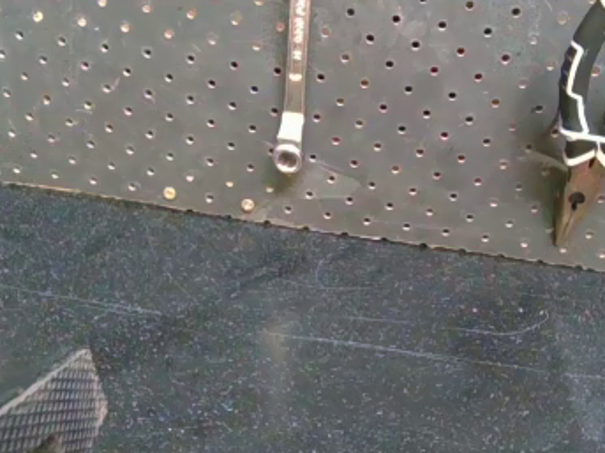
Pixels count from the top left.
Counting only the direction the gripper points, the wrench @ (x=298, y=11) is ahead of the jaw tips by 248 mm.
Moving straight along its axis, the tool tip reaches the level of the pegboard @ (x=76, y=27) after 254 mm.
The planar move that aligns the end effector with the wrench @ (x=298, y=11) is 51 mm to the left and 11 mm up.
